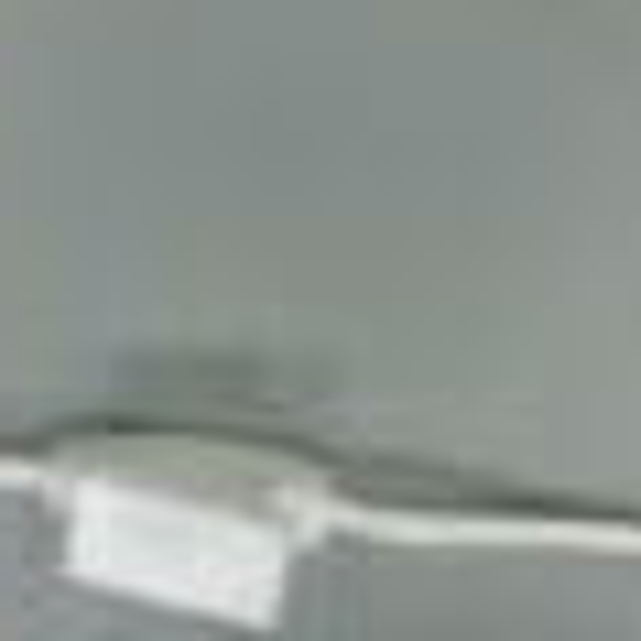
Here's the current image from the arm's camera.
- farther from lens, pixel x=440, y=16 or pixel x=570, y=548: Pixel x=570, y=548.
- the small inline block at pixel x=179, y=537 depth: 33 centimetres.
- measured depth of pixel x=461, y=287: 32 centimetres.
- estimated depth of pixel x=114, y=48: 29 centimetres.
- pixel x=570, y=353 distance from lens: 33 centimetres.
- pixel x=483, y=81 range from camera: 29 centimetres.
- pixel x=570, y=233 camera range: 31 centimetres.
- line length the small inline block at pixel x=179, y=537 to pixel x=570, y=548: 9 centimetres.
